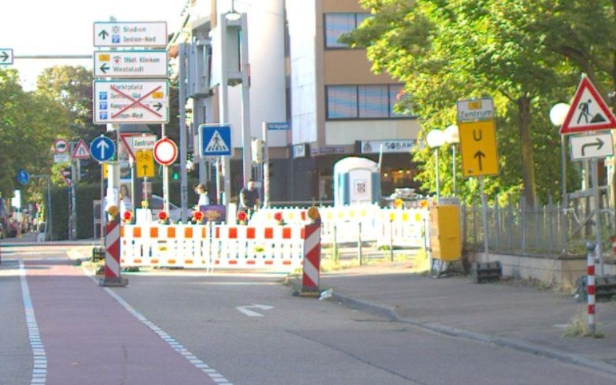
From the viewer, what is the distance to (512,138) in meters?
44.5

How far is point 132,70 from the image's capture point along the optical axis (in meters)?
70.6

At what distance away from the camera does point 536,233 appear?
45.4 metres

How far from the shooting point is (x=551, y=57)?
135 ft

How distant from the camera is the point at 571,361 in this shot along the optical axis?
25241mm

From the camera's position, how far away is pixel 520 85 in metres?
50.1

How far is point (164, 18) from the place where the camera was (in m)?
70.7

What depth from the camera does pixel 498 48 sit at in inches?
1622

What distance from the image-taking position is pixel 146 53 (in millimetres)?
70634
